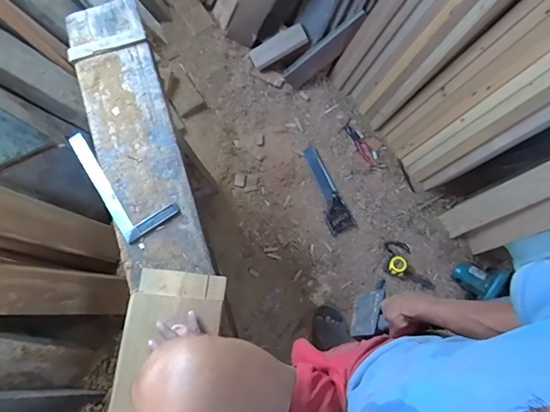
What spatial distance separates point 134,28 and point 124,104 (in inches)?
8.20

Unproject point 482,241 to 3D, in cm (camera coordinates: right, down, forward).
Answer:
(72.9, 12.7, 144.5)

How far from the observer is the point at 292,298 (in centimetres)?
142.9

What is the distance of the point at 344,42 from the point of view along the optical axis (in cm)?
146.5

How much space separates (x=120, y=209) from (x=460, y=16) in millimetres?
1046

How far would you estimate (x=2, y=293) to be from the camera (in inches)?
36.09

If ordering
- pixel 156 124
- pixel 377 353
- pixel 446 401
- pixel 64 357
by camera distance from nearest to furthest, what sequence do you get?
pixel 446 401, pixel 377 353, pixel 156 124, pixel 64 357

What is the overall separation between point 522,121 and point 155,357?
1.380 m

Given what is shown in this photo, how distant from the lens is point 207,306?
30.90 inches

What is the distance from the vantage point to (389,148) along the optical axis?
1.531 m

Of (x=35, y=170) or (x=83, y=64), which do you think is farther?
(x=35, y=170)

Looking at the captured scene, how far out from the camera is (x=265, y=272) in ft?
4.705

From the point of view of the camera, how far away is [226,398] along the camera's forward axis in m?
0.357

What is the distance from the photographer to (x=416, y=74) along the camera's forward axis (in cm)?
138.4

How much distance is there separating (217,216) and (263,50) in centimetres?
66.3

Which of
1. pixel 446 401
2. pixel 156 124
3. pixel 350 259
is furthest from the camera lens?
pixel 350 259

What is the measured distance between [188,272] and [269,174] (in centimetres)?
76.4

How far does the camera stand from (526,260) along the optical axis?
141.4 centimetres

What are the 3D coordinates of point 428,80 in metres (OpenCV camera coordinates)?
(0.524, -0.430, 1.399)

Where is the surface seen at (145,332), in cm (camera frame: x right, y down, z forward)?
(-24.8, 24.3, 75.9)

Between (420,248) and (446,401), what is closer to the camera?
(446,401)

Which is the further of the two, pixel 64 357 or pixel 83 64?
pixel 64 357

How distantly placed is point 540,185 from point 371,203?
517 mm
